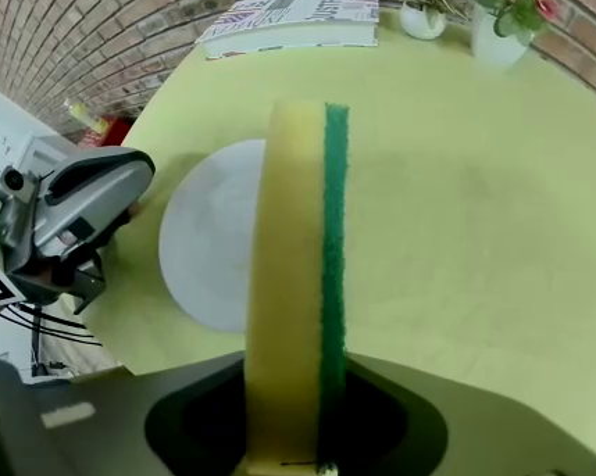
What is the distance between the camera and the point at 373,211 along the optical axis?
0.489 ft

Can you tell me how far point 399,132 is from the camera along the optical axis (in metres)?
0.164

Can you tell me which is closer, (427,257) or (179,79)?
(427,257)

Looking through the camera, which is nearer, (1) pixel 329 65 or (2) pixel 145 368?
(2) pixel 145 368

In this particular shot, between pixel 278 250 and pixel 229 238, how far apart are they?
97mm

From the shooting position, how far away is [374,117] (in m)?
0.173

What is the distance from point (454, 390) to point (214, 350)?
6.04 inches

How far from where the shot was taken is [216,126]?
0.684ft

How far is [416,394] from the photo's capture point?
50 mm

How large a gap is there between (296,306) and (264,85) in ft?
0.819

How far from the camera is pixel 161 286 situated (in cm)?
16.6

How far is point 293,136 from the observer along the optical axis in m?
0.093

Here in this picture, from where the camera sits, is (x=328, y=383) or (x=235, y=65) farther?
(x=235, y=65)

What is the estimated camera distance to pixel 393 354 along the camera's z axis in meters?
0.119

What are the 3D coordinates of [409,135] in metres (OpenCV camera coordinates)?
(0.096, -0.090, 0.161)

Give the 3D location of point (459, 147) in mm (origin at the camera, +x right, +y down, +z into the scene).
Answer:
(139, -80, 149)

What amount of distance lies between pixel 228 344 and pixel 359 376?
0.369 feet
